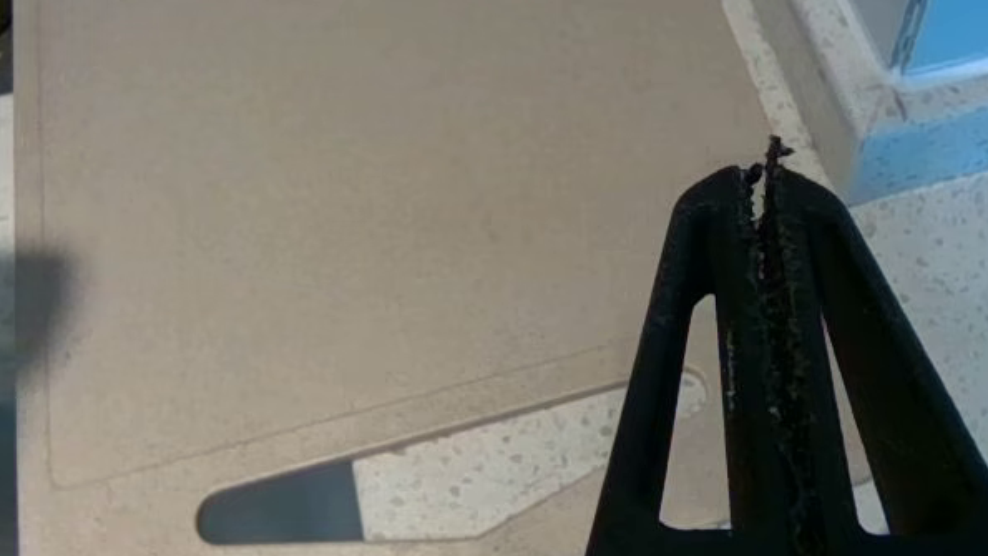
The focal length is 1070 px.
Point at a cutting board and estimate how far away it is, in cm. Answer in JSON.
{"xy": [389, 92], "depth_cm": 37.1}
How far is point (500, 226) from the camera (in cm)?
34.7
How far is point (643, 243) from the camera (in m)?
0.344
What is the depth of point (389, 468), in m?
0.311
